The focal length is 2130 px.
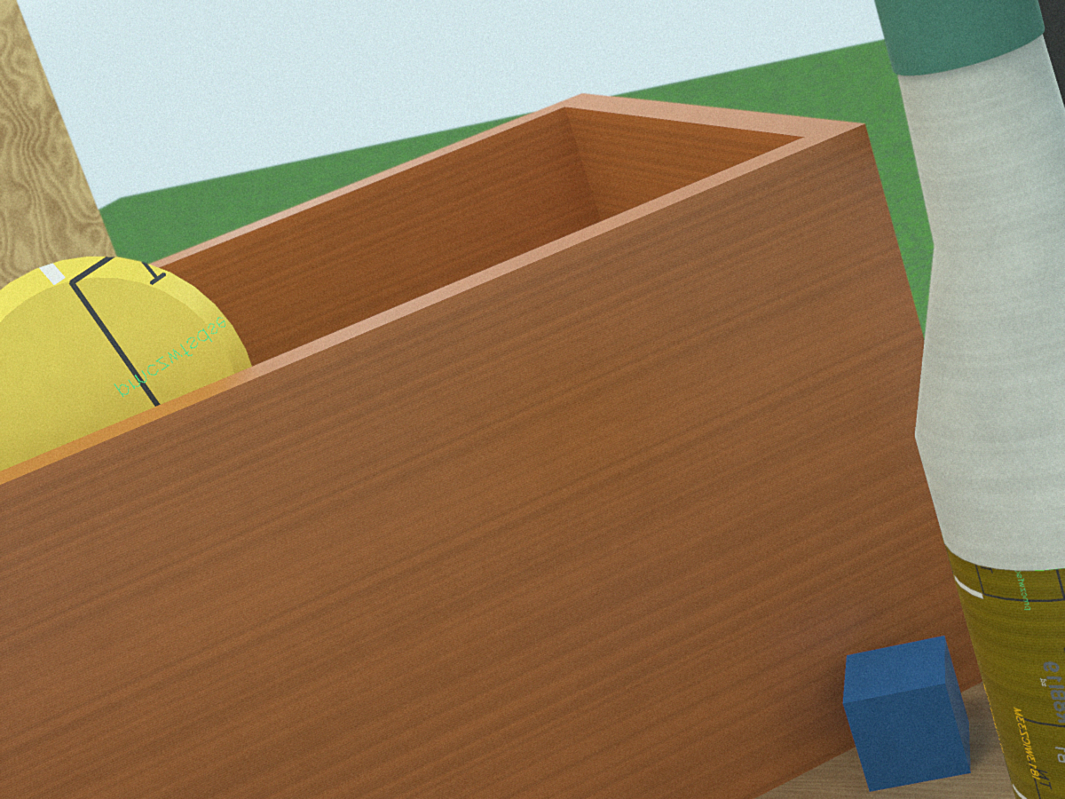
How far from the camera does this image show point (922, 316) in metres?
3.185

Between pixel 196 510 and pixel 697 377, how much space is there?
0.140 meters

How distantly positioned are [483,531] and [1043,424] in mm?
189

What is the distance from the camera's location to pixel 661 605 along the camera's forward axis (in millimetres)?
585

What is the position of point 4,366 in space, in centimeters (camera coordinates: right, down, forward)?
(-13.6, -0.9, 54.9)

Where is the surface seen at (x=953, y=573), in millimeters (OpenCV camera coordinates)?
(89, 36, 449)

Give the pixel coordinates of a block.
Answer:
(907, 714)

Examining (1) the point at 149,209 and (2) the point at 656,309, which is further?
(1) the point at 149,209

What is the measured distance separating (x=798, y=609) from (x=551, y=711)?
78 millimetres

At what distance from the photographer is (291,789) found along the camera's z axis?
1.820 feet

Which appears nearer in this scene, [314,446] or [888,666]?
[314,446]

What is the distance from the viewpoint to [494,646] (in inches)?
22.40

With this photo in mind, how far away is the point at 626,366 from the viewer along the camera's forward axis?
0.569m

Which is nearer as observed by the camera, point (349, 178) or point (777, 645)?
point (777, 645)

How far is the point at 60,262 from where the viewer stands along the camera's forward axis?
55.9 centimetres

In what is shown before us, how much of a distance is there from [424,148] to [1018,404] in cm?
547.3

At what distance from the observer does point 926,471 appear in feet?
1.449

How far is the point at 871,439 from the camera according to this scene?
1.971 ft
